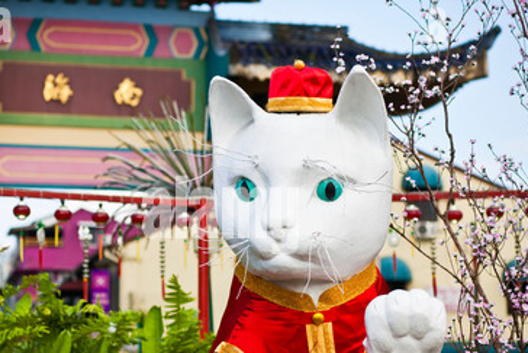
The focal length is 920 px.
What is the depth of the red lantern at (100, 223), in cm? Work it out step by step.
Endpoints: (101, 203), (99, 259)
Physical size ≈ 33.5 cm
Size in pixels = √((101 - 99)² + (259 - 203)²) = 56 px
Depth = focal length × physical size / size in pixels = 920 × 33.5 / 56 = 550.4 cm
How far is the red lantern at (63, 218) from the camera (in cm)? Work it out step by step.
Endpoints: (62, 199), (55, 246)
Physical size ≈ 27.7 cm
Size in pixels = √((62 - 55)² + (246 - 199)²) = 48 px
Depth = focal length × physical size / size in pixels = 920 × 27.7 / 48 = 530.9 cm
